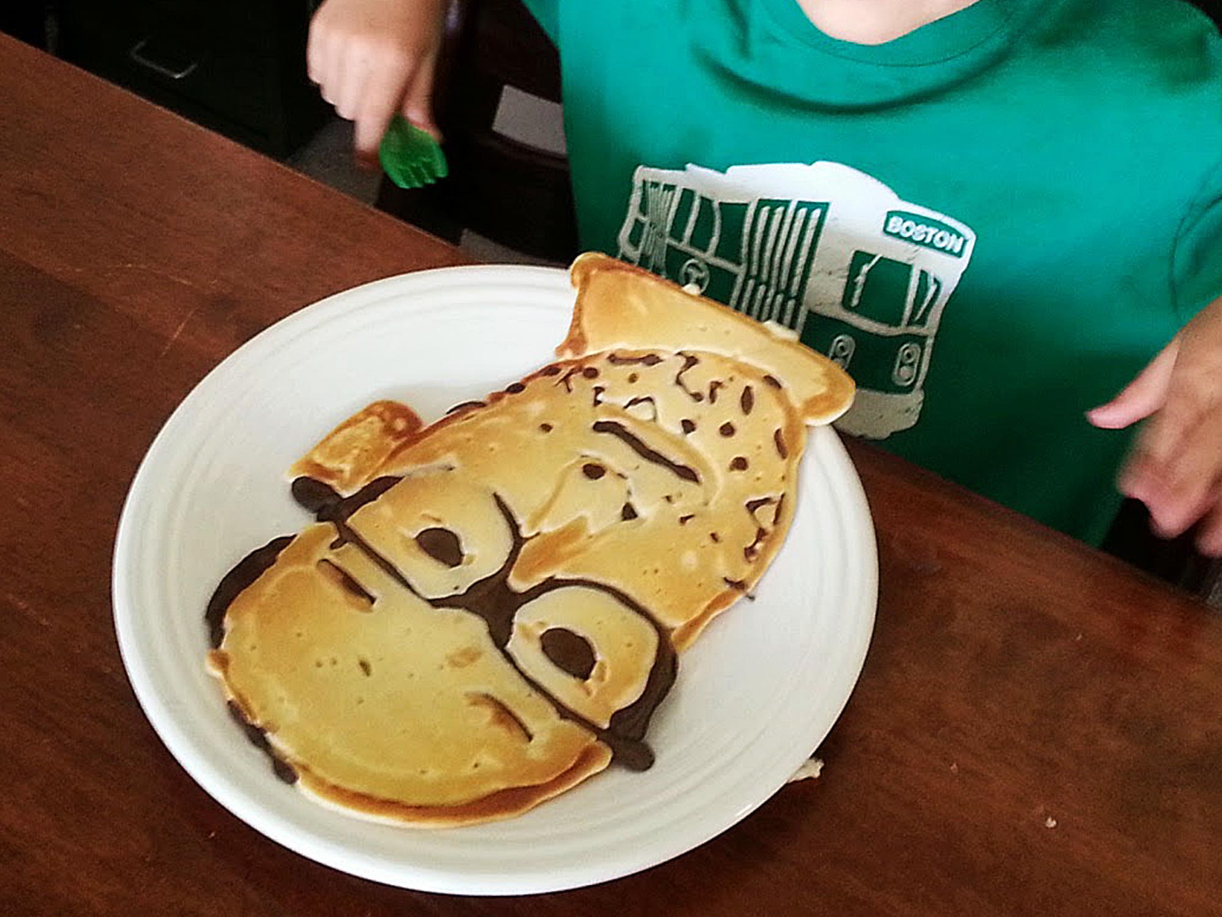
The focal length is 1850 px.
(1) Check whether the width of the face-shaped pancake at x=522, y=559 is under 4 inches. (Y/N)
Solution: N
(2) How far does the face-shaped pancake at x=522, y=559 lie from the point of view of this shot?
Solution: 62.1 centimeters from the camera.
